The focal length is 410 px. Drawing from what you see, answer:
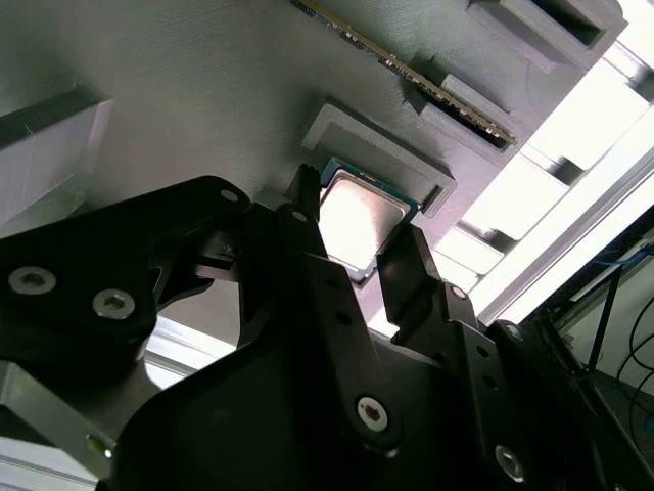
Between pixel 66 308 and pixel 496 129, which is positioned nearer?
pixel 66 308

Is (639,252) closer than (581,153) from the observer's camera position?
No

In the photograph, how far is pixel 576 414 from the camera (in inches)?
3.54

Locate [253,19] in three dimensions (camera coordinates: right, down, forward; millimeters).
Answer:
(-24, -74, 134)

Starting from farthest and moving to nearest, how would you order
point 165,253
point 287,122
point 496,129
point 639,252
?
point 639,252
point 287,122
point 496,129
point 165,253

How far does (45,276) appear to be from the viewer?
69 mm

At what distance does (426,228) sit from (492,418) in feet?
0.352

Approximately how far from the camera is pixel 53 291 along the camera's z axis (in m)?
0.067

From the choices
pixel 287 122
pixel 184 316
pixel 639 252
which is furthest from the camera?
pixel 639 252

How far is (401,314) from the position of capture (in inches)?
5.48

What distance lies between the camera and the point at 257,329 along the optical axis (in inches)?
3.92

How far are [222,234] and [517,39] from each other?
115 mm

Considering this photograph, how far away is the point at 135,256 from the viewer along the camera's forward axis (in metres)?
0.081

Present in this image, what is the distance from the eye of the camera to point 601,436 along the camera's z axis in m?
0.087

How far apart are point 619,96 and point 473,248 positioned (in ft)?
0.264

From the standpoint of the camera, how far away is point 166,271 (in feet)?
0.320

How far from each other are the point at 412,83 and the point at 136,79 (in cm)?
9.9

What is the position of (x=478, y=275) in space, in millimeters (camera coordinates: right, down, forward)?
(75, 16, 198)

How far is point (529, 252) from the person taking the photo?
0.190 meters

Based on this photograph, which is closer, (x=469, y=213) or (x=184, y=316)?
(x=469, y=213)

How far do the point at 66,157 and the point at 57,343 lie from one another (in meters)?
0.102

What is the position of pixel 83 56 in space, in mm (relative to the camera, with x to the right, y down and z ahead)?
(-85, -65, 141)

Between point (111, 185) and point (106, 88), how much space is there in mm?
39
